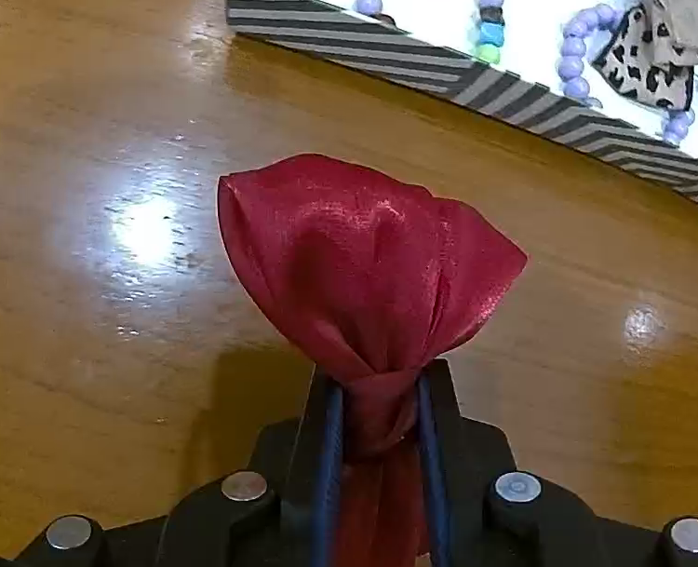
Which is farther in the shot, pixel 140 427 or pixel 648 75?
pixel 648 75

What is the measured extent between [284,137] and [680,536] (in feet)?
0.53

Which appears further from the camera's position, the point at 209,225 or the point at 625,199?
the point at 625,199

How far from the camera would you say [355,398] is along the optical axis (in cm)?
10.4

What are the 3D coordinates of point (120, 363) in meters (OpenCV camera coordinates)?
(-0.072, 0.026, 0.169)

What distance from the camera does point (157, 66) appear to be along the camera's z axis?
0.18 meters

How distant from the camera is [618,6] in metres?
0.21

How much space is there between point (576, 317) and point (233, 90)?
145mm

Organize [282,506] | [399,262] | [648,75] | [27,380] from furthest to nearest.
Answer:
[648,75] → [27,380] → [399,262] → [282,506]

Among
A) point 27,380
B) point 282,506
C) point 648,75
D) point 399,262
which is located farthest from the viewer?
point 648,75

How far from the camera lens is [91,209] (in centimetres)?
17.0

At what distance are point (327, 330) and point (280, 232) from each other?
0.02m

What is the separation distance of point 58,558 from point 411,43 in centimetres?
15.2

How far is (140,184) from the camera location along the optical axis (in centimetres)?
17.4

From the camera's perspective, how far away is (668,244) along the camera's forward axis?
0.679 feet

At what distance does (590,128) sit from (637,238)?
5.6 centimetres

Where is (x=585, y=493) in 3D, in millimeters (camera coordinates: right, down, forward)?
(87, 81, 192)

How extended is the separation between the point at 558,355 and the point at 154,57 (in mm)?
176

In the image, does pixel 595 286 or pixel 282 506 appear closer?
pixel 282 506

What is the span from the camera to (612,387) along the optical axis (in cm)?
19.7

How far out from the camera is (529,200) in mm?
197

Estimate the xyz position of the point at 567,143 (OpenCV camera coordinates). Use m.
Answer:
(0.079, -0.050, 0.193)

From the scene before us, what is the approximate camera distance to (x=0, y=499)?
6.20 inches
